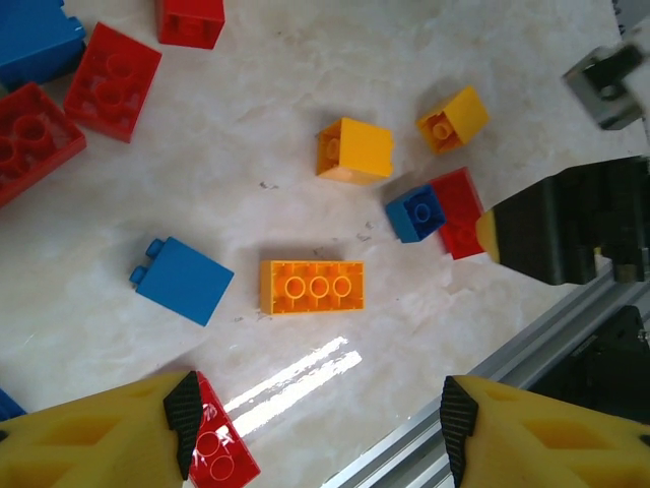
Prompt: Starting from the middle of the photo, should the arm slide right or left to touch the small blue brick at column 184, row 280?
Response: left

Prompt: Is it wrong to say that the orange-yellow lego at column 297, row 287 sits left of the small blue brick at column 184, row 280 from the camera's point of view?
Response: yes

